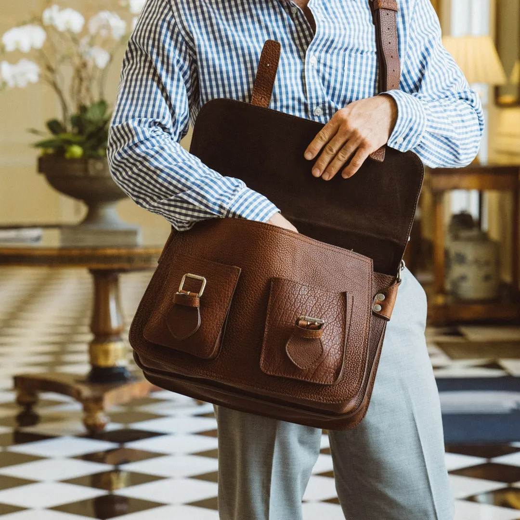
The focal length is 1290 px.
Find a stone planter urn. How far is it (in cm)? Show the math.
Location: (95, 198)
Endpoints: (53, 154), (122, 246)
Size in pixels = √((122 - 53)² + (246 - 154)²) = 115 px
Physical size ≈ 38.9 cm
Depth = focal length · physical size / size in pixels = 1290 · 38.9 / 115 = 436.4 cm
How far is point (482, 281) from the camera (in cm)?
641.7
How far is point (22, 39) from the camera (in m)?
4.77
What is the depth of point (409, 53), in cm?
206.7
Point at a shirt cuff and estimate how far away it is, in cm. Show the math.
Location: (407, 122)
Endpoints: (407, 92), (407, 150)
Size in pixels = 150 - 92 = 58 px
Physical size ≈ 8.9 cm
Depth = focal length · physical size / size in pixels = 1290 · 8.9 / 58 = 197.9 cm
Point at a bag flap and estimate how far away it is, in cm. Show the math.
Location: (306, 196)
Endpoints: (198, 119), (408, 229)
Size in pixels = √((408 - 198)² + (229 - 119)²) = 237 px
Physical size ≈ 36.6 cm
Depth = focal length · physical size / size in pixels = 1290 · 36.6 / 237 = 199.2 cm
